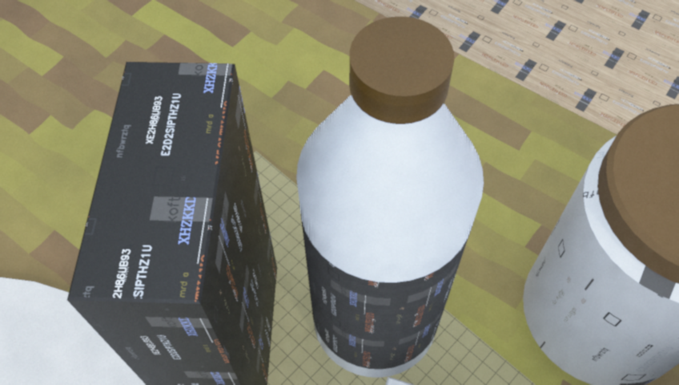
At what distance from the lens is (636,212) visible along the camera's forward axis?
0.253 metres

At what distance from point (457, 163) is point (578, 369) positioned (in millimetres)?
173

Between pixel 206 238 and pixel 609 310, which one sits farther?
pixel 609 310

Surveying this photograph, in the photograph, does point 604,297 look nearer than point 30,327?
Yes

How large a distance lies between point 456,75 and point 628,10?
1.440 meters

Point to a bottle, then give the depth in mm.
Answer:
(387, 200), 222 mm

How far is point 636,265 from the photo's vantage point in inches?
10.27

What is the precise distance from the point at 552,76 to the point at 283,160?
1.304 m

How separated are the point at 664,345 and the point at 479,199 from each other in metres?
0.118

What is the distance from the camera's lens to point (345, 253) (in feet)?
0.788

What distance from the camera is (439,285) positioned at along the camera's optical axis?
27.4 cm

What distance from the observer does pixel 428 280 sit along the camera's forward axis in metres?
0.259

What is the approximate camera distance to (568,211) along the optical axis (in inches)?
11.99

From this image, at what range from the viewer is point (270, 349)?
36.6cm

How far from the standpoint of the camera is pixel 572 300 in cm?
30.9

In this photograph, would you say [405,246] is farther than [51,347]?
No

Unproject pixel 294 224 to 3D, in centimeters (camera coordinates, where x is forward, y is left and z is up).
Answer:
(40.6, 2.7, -1.9)

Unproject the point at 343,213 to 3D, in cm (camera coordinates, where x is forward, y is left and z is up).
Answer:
(23.0, -0.1, -0.7)
